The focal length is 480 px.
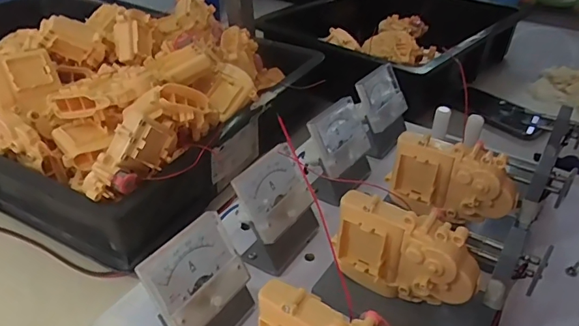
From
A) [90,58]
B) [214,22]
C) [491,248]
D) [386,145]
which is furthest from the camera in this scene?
[214,22]

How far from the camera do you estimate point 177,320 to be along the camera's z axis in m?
0.285

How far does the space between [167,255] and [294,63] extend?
1.594ft

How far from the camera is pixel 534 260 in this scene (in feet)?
0.947

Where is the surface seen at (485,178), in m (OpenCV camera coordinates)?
(0.147, 0.012, 0.358)

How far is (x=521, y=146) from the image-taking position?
2.166 feet

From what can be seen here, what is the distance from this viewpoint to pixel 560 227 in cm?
41.9

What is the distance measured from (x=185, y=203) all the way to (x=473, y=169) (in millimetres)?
290

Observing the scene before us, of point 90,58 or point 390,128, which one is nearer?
point 390,128

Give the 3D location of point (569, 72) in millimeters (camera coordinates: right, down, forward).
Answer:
(470, -152, 800)

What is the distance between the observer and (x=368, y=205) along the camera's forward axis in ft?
1.044

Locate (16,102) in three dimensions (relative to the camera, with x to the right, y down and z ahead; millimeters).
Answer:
(-281, -62, 491)

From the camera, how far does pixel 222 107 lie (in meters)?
0.567

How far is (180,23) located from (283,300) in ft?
1.703

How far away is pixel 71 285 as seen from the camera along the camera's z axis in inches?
17.45

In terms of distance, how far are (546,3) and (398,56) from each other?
890 millimetres

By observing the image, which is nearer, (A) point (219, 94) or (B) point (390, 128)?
(B) point (390, 128)

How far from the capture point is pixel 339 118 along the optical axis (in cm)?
44.1

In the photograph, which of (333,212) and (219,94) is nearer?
(333,212)

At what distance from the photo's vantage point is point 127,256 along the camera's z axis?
1.470 ft

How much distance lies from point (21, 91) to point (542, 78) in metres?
0.808

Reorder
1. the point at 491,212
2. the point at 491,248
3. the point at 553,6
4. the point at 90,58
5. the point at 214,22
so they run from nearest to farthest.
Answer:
the point at 491,248 < the point at 491,212 < the point at 90,58 < the point at 214,22 < the point at 553,6

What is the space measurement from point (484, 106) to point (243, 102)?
15.66 inches
